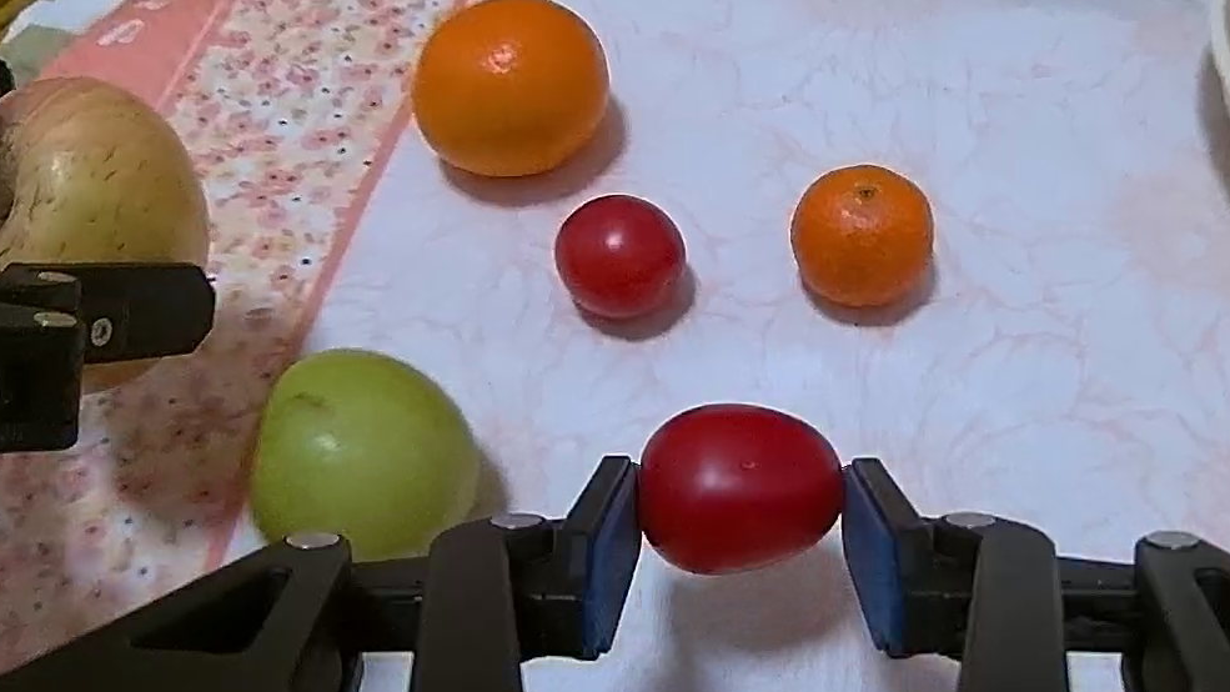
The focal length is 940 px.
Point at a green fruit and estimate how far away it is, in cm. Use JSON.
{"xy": [364, 451], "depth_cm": 17.0}
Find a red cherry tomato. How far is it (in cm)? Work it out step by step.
Pixel: (738, 485)
Opposite edges: (740, 405), (740, 571)
Size in pixels = 571 - 405 = 166 px
Actual size ≈ 2.5 cm
Distance = focal length × actual size / size in pixels = 940 × 2.5 / 166 = 14.2 cm
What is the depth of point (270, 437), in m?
0.172
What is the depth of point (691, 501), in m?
0.130
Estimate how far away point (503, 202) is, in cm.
26.5
